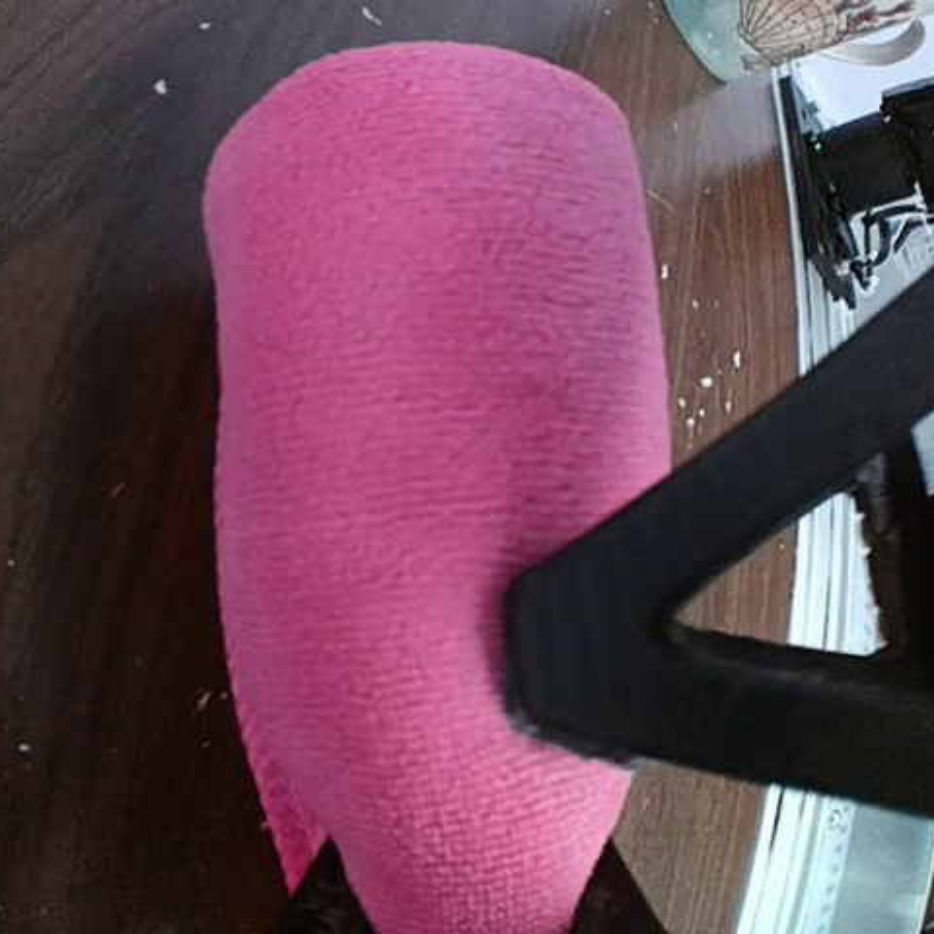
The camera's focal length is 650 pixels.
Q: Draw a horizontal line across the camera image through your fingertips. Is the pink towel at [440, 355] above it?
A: Yes.
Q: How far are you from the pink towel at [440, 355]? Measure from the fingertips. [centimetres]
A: 7 cm.
